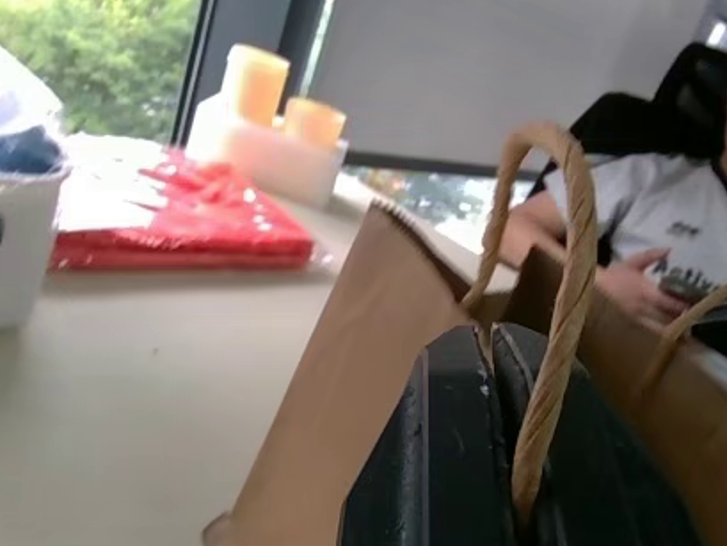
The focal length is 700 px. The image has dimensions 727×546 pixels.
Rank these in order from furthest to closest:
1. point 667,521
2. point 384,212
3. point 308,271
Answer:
1. point 308,271
2. point 384,212
3. point 667,521

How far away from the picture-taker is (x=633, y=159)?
1088 millimetres

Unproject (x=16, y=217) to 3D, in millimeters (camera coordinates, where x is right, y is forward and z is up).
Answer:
(-158, 333, 25)

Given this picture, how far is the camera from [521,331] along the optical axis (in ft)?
0.272

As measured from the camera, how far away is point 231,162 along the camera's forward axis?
663 millimetres

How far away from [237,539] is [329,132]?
0.513m

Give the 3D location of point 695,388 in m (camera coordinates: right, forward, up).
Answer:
(0.089, 0.180, -0.031)

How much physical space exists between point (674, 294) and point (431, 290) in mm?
852

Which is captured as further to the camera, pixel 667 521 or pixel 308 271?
pixel 308 271

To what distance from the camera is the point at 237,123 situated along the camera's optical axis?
672mm

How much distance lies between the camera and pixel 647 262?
38.55 inches

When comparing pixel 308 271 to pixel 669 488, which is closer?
pixel 669 488

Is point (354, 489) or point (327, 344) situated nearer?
point (354, 489)

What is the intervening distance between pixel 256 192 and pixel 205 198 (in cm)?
6.8

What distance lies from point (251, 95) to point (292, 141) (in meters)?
0.057

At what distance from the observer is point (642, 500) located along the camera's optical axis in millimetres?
58

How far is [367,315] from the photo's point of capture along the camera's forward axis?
18.4cm

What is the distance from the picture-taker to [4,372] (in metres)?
0.351

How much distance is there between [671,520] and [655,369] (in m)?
0.145

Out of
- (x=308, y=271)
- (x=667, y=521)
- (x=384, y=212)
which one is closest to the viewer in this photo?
(x=667, y=521)

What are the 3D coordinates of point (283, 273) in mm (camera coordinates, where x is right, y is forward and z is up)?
(-62, 560, 0)

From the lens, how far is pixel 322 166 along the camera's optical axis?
0.697 meters

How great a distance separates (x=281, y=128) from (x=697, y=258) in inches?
25.16
